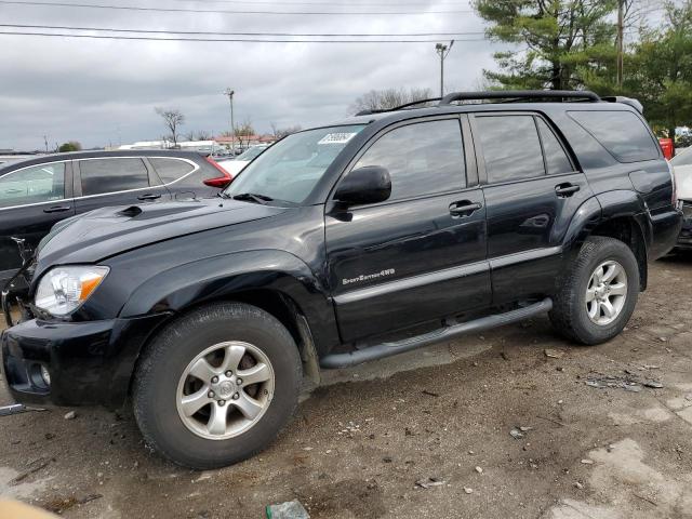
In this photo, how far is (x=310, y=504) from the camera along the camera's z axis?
8.18 feet

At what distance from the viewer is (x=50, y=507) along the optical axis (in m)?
2.55

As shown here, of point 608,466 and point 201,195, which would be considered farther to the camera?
point 201,195

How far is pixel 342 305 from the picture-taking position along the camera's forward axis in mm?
2980

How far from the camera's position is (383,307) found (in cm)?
311

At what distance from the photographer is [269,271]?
2.76 metres

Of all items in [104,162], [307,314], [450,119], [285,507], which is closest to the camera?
[285,507]

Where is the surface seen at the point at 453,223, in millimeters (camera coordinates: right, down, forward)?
(638, -215, 3320)

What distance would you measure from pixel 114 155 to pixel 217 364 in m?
4.25

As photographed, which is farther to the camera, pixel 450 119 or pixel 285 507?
pixel 450 119

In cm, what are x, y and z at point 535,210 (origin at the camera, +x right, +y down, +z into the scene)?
(124, -32, 366)

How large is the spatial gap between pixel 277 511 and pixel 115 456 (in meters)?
1.08

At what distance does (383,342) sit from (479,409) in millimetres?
708

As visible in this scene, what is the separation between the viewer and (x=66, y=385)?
2492 millimetres

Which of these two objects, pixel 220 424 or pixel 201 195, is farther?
pixel 201 195

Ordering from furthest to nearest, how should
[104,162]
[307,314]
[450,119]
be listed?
1. [104,162]
2. [450,119]
3. [307,314]

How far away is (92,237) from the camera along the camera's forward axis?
288 centimetres

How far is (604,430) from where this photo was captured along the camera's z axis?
9.87 ft

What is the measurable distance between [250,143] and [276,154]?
78130 mm

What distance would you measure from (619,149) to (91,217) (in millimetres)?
3733

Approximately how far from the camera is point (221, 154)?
41.1m

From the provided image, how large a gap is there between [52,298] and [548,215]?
2.97 metres

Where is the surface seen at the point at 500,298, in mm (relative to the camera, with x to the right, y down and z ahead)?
(997, 255, 3621)
